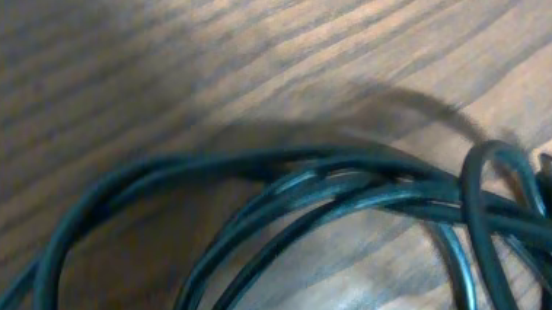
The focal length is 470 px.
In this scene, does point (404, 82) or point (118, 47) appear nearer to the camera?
point (118, 47)

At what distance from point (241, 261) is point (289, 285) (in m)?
0.015

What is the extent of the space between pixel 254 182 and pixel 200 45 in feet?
0.125

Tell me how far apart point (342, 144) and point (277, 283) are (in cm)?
4.2

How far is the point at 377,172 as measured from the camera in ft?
0.430

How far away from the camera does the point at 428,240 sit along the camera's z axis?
0.455 feet

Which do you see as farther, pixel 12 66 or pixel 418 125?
pixel 418 125

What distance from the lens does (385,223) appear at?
0.443ft

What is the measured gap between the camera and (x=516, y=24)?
155 mm

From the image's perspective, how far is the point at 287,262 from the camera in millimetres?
126

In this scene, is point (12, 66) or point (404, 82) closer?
point (12, 66)

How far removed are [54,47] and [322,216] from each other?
0.257ft

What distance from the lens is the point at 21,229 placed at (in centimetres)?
10.9

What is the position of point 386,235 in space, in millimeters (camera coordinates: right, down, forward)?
(32, 23, 135)

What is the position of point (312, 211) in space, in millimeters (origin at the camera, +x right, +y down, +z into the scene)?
(10, 15, 127)

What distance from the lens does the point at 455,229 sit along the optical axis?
0.463ft

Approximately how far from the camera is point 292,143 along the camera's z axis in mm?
129

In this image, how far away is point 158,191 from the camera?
4.66 inches

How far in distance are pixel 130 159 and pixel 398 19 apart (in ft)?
0.286

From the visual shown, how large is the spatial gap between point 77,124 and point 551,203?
0.471ft

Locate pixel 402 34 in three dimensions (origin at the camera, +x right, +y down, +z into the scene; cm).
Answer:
(3.8, -3.6, 14.2)
